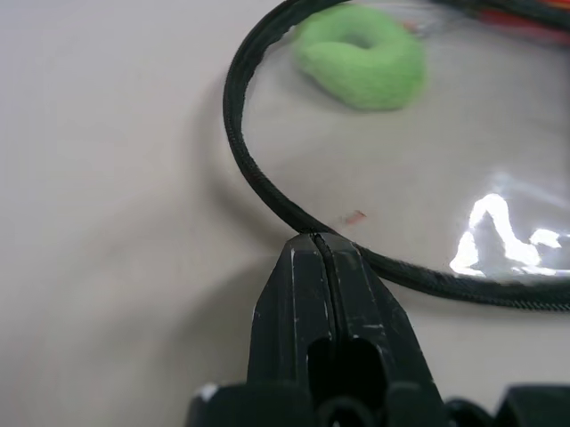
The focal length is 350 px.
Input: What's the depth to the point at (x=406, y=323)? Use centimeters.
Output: 6.4 centimeters
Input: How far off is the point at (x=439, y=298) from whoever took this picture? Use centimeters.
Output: 9.9 centimeters
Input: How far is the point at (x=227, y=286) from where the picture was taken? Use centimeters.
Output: 11.4 centimeters
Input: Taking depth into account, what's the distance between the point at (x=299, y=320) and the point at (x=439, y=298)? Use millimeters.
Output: 57 millimeters
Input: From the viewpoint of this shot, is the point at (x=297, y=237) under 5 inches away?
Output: yes
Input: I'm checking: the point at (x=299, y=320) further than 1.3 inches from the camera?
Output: yes
